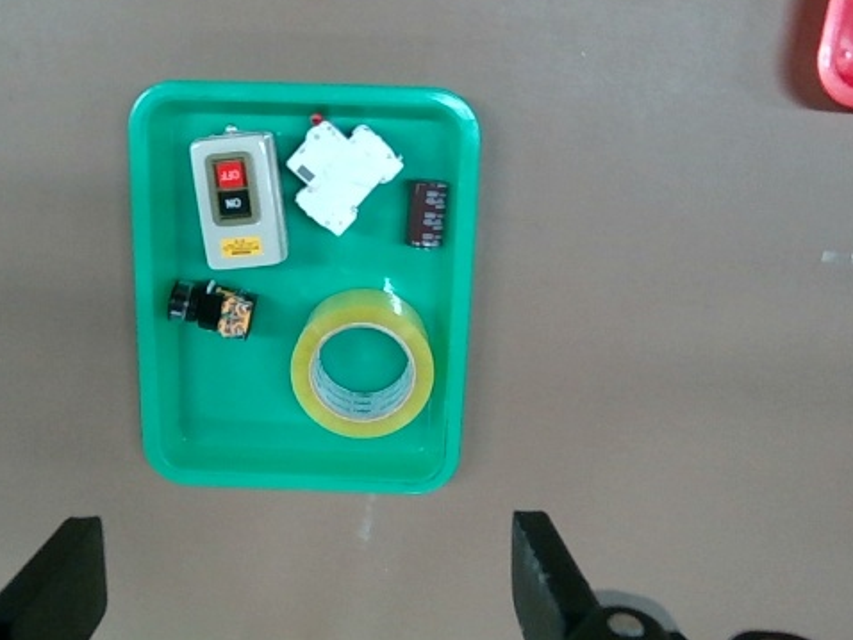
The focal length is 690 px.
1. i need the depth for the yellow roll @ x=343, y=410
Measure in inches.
It's roughly 21.8in from the lens.
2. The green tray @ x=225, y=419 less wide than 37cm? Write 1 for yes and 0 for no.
1
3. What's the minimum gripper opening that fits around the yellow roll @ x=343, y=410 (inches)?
4.3in or so.
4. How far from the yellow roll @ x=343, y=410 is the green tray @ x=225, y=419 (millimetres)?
roughly 116mm
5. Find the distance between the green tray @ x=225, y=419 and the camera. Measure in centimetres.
It's 60.2cm away.
